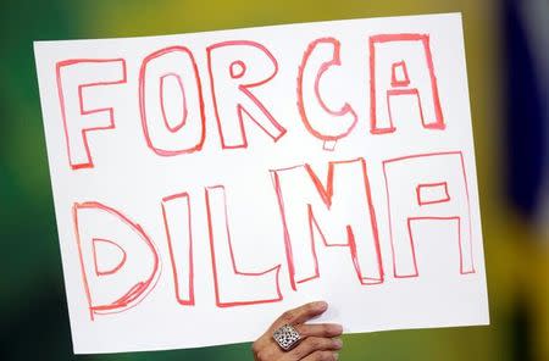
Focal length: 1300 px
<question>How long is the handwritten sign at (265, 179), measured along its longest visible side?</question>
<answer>~1.5 ft</answer>
